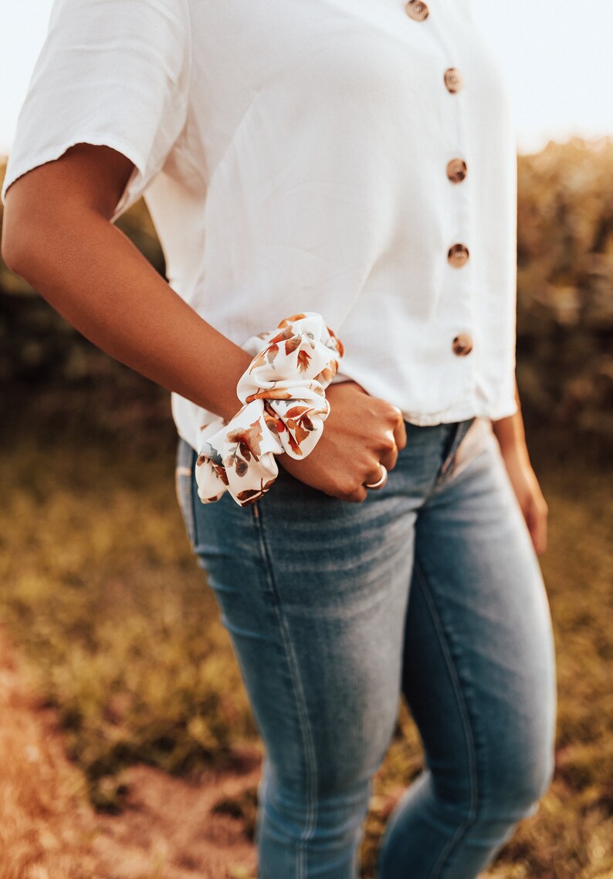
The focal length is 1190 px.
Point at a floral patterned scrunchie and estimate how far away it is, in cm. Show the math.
Location: (272, 411)
Opposite edges: (211, 502), (323, 319)
Size in pixels = √((323 - 211)² + (502 - 319)²) = 215 px
True size ≈ 16.5 cm
Distance from the camera = focal length · true size / size in pixels = 1190 · 16.5 / 215 = 91.3 cm
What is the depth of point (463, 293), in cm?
104.3
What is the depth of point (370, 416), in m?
0.952
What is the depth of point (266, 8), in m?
0.935
